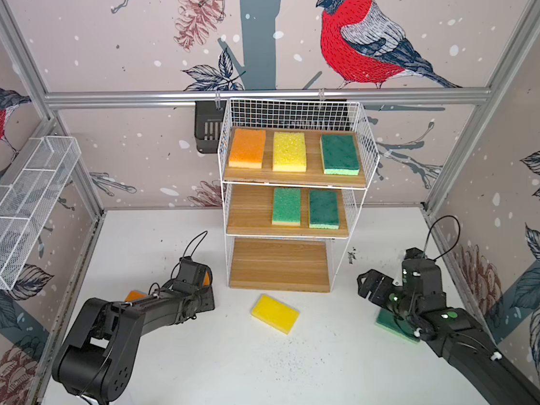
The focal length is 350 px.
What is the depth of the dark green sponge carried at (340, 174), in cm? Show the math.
Opposite edges: (323, 174), (358, 175)
Actual span ≈ 7.1 cm
Span in pixels = √((358 − 323)² + (175 − 174)²) = 35 px
Depth = focal length × actual span / span in pixels = 350 × 7.1 / 35 = 71.0 cm
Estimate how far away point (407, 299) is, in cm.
68.4
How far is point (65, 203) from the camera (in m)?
1.087
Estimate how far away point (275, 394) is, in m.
0.837
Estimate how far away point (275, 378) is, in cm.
85.6
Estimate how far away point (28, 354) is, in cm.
89.8
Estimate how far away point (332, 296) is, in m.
1.003
